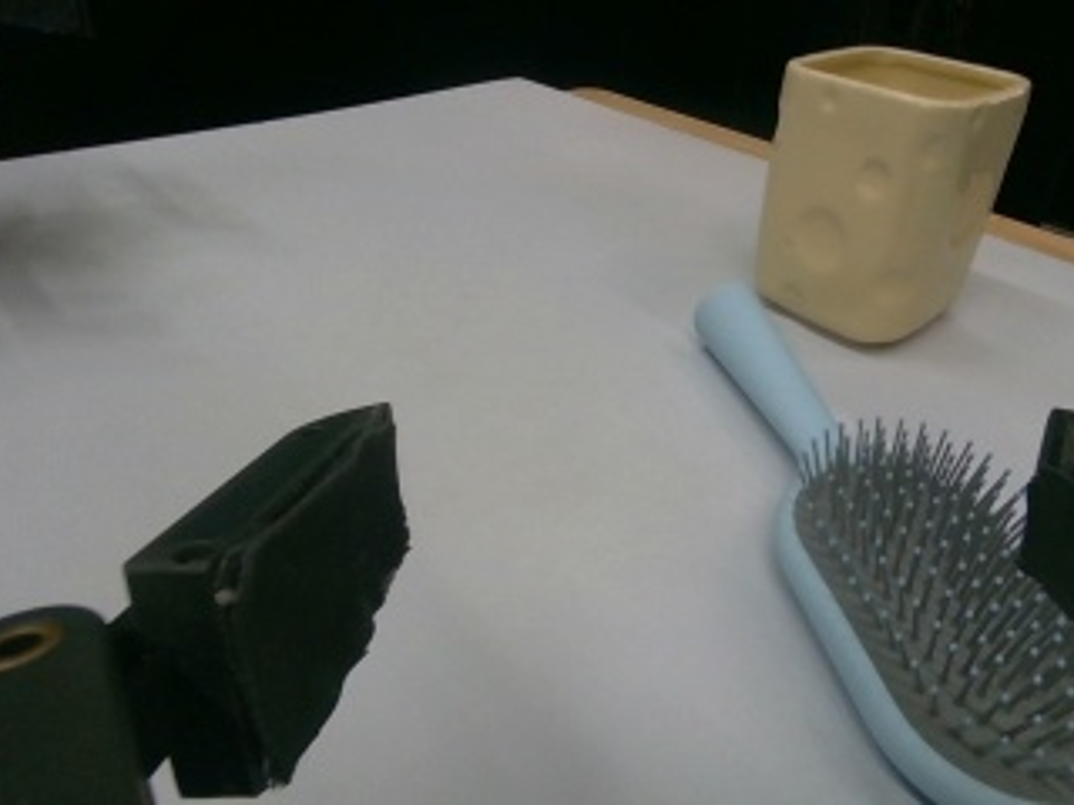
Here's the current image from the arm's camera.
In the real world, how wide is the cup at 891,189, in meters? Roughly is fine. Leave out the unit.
0.10
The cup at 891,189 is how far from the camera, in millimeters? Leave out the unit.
284
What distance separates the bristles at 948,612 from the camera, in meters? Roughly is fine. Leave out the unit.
0.19
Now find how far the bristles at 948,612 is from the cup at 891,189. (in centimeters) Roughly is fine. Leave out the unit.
17
